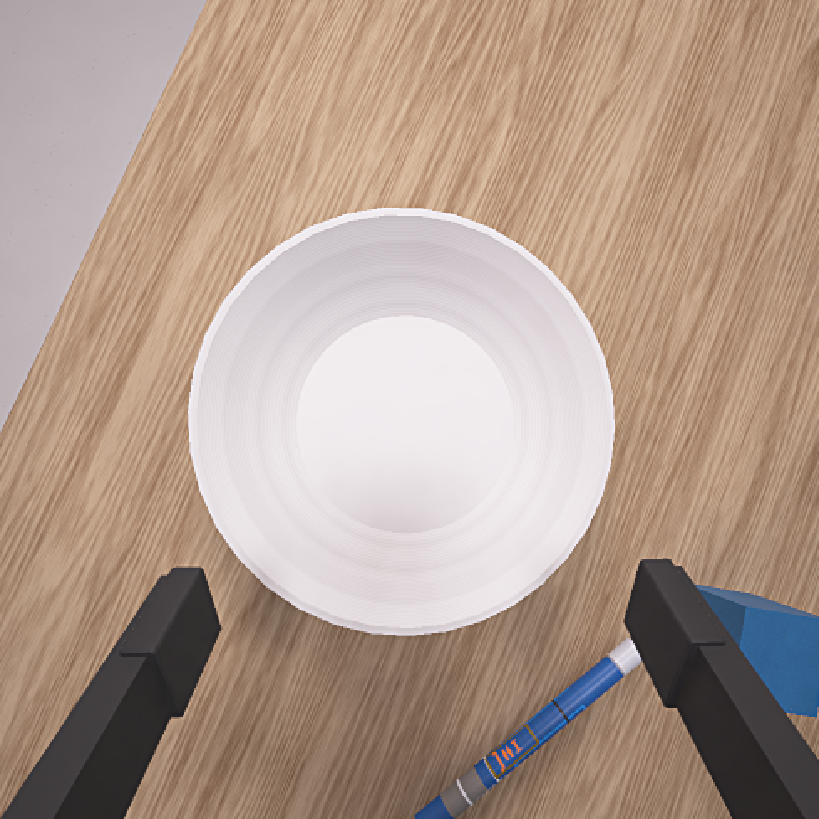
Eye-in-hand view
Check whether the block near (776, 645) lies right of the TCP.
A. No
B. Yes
B.
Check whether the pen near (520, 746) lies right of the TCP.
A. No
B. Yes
B.
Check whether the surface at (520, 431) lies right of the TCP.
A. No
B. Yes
B.
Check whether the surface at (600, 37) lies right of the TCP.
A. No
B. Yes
B.
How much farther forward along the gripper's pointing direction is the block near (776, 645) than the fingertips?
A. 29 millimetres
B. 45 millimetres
B.
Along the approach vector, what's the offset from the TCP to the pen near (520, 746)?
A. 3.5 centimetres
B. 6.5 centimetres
A.
